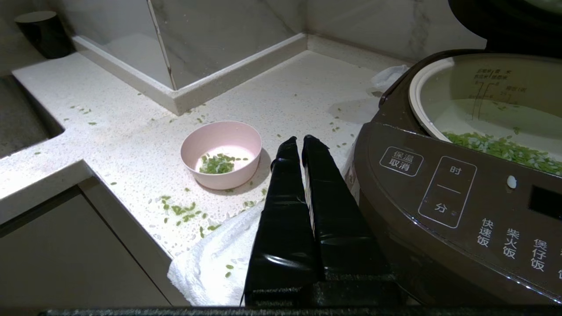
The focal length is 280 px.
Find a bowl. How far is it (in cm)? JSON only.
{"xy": [227, 137], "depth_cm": 45.9}
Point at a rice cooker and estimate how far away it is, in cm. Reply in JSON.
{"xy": [461, 207], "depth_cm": 14.7}
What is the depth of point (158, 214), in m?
0.377
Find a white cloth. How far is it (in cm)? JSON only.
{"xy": [198, 271], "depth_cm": 31.2}
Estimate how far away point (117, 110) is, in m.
0.557
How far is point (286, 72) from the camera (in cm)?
65.9
